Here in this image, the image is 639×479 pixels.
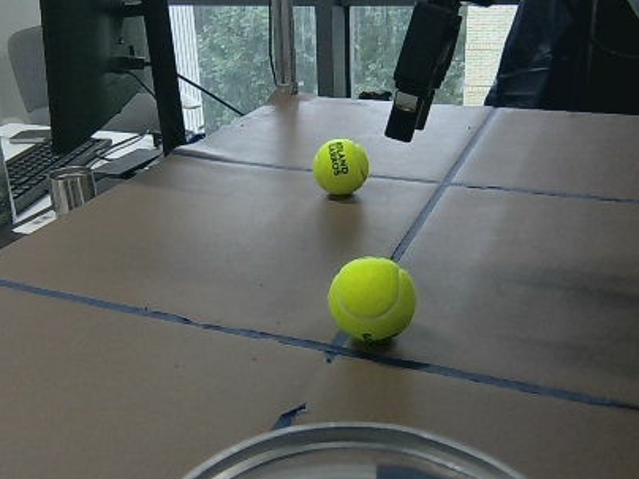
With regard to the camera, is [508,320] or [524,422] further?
[508,320]

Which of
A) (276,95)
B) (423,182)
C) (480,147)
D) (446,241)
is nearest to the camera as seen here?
(446,241)

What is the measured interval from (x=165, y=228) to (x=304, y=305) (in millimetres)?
247

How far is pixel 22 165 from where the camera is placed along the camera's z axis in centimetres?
127.2

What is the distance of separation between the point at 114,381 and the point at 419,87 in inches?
12.55

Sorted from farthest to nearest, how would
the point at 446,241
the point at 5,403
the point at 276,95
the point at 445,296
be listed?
the point at 276,95
the point at 446,241
the point at 445,296
the point at 5,403

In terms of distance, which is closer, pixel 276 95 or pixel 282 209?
pixel 282 209

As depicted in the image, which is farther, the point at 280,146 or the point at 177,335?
the point at 280,146

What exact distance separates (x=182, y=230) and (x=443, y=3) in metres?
0.412

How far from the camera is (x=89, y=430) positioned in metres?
0.499

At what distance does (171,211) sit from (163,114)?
1.284 feet

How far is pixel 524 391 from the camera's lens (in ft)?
1.740

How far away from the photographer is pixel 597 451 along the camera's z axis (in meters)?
0.469

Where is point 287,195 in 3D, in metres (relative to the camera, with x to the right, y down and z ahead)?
(-0.040, -0.055, 0.912)

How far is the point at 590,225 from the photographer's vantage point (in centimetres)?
79.6

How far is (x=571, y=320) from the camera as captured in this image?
617 mm

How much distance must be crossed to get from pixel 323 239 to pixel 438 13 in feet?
1.035

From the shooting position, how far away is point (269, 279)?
0.704 m

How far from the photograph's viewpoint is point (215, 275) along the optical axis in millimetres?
714

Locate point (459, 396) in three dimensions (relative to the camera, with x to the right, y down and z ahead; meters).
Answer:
(0.099, 0.111, 0.525)

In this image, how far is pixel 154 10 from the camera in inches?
45.50

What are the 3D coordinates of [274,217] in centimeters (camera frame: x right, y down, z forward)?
(-5.2, -2.6, 84.7)

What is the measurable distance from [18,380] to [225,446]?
0.187 m
